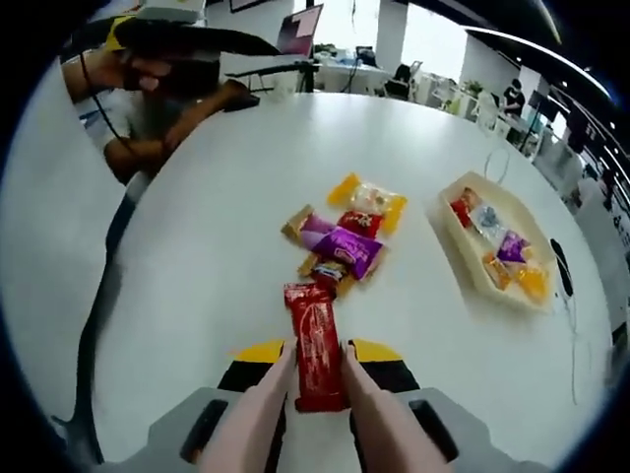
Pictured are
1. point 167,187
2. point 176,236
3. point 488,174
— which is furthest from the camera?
point 488,174

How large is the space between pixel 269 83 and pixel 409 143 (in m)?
0.418

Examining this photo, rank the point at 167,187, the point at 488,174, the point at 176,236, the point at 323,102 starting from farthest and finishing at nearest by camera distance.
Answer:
the point at 323,102
the point at 488,174
the point at 167,187
the point at 176,236

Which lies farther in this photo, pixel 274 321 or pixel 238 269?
pixel 238 269

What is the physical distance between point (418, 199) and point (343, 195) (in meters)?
0.099

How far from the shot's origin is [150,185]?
9.53 inches

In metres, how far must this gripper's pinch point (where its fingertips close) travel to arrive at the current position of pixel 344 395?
0.045

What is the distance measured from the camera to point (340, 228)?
17.5cm

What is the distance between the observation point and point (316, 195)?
22.3cm

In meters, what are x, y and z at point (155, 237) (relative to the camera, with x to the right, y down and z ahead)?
(-0.186, -0.006, 0.182)

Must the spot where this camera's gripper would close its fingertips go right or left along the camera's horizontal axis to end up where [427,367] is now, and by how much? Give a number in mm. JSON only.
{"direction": "right", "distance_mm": 71}

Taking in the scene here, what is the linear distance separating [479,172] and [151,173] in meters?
0.733

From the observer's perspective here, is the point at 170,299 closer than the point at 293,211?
Yes

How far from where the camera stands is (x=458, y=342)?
0.426ft

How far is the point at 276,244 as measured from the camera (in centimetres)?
18.3

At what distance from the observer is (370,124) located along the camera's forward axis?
36.8 cm

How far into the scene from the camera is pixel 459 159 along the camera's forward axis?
1.039ft

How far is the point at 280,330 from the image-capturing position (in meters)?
0.138

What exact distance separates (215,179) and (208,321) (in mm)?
186

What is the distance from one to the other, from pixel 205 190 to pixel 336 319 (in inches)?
8.45

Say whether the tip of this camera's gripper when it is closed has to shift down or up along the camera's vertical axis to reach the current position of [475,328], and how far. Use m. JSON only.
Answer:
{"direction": "down", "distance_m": 0.021}

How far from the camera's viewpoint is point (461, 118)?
572 mm

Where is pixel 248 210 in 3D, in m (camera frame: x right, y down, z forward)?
(-0.074, -0.035, 0.207)

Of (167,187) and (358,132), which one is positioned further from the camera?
(358,132)

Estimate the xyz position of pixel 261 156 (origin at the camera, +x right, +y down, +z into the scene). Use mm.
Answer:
(-83, -127, 274)

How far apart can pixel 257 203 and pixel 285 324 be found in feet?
0.433

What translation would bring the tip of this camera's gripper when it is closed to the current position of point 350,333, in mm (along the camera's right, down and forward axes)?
(12, 9, 11)
